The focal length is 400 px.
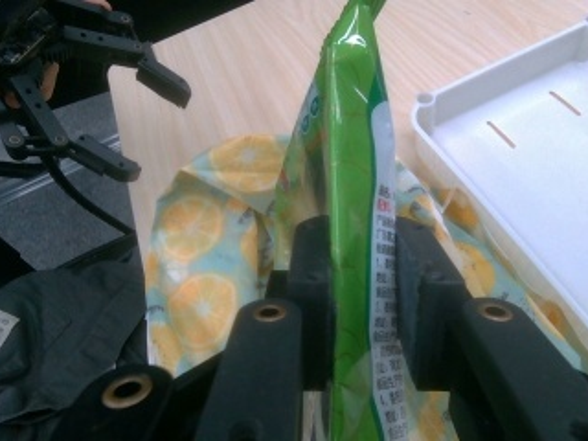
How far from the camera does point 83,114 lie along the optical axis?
4.795 ft

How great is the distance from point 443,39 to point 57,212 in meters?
1.272

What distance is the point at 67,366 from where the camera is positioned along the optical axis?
35.6 centimetres

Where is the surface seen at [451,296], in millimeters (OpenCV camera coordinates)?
(29, 14, 73)

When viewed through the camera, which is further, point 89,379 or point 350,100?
point 89,379

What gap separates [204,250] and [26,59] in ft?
0.516

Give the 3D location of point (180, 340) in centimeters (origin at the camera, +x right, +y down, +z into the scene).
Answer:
(-7.2, 7.8, 26.3)

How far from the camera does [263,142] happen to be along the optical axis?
24.9cm

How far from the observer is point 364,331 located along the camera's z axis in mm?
84

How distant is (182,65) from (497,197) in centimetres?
36.8

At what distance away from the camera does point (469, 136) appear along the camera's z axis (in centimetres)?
32.5

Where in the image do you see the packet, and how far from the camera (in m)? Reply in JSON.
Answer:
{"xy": [351, 166], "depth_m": 0.083}

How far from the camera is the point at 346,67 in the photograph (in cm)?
8.3

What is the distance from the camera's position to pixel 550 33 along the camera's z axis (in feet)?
1.199

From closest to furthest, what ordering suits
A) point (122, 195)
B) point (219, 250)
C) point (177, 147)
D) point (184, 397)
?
point (184, 397)
point (219, 250)
point (177, 147)
point (122, 195)

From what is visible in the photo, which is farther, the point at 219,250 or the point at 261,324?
the point at 219,250

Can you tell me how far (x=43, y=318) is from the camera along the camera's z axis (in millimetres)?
382

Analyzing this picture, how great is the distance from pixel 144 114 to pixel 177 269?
227mm
